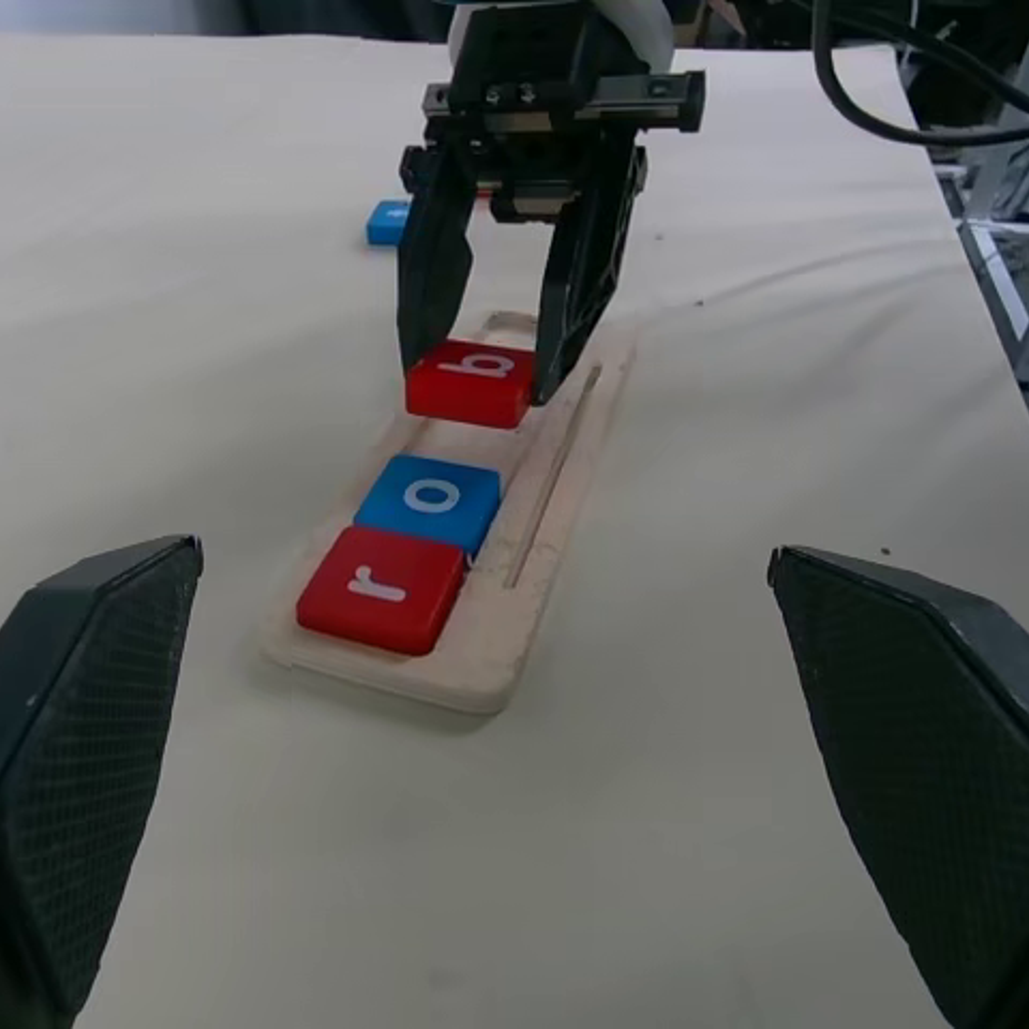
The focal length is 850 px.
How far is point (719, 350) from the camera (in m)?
0.273
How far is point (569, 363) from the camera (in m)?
0.210
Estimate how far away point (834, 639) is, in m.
0.087
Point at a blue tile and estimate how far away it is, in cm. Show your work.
Location: (425, 498)
Edges: (375, 483), (493, 516)
Apparent size = √((493 − 375)² + (516 − 483)²) = 123 px
Actual size ≈ 2.9 cm
Depth = focal length × actual size / apparent size = 850 × 2.9 / 123 = 20.0 cm
